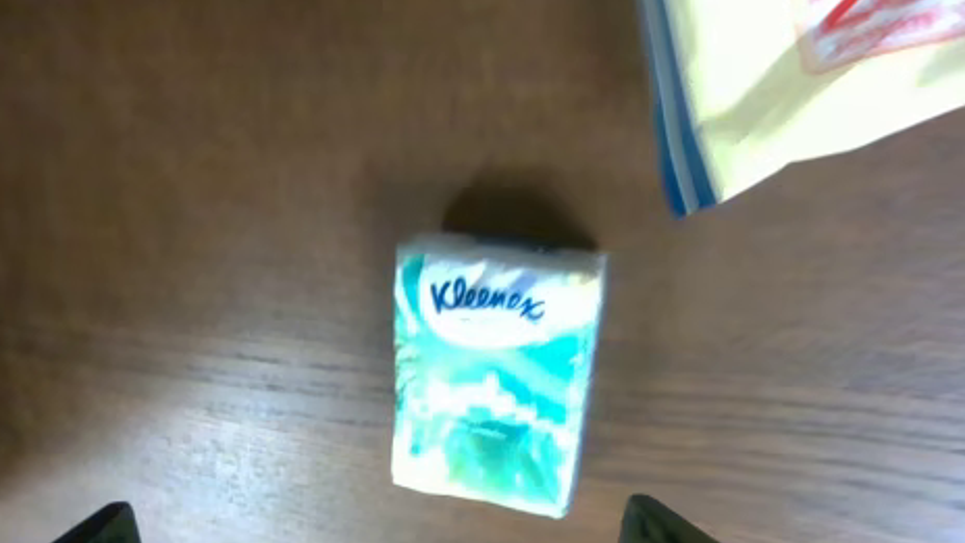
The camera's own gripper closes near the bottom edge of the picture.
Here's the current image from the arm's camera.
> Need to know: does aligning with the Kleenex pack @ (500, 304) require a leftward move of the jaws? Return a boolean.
False
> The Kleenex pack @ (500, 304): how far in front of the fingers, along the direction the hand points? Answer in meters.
Close to 0.079 meters.
